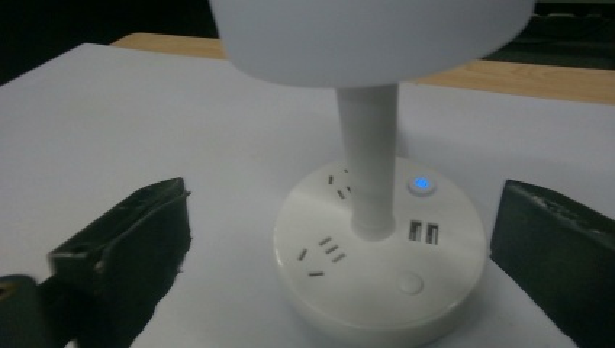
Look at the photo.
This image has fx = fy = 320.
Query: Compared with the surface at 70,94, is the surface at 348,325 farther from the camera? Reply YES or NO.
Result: NO.
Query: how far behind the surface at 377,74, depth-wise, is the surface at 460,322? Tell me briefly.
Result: About 79 mm further away.
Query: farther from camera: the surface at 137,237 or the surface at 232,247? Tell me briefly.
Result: It would be the surface at 232,247.
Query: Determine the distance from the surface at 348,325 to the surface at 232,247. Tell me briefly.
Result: About 103 mm apart.
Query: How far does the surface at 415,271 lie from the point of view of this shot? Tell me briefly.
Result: Its depth is about 154 mm.
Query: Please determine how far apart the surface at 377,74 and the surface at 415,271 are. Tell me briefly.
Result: About 108 mm apart.
